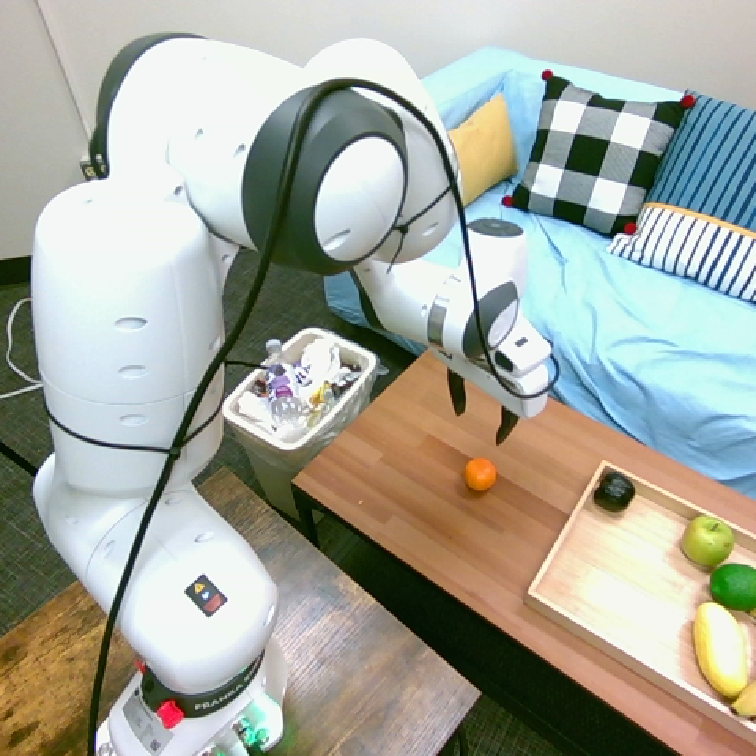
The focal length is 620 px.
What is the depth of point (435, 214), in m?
0.513
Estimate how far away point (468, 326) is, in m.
0.702
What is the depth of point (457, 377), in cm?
95.5
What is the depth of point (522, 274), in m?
0.771
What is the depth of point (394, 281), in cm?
74.2
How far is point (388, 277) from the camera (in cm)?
73.6
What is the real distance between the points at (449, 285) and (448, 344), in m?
0.067
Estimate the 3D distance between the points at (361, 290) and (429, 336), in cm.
9.8
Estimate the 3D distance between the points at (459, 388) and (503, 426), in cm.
9.4
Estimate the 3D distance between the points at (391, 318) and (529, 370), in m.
0.203
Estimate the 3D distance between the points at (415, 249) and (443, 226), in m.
0.031
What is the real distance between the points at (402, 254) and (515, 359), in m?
0.306
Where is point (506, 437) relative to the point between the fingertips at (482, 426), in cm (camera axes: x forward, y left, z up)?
-3.7, -3.0, -1.4
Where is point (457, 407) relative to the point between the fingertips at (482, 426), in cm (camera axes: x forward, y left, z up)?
1.2, 3.8, 2.9
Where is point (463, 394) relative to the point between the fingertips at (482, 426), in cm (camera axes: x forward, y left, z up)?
-0.3, 3.0, 5.0
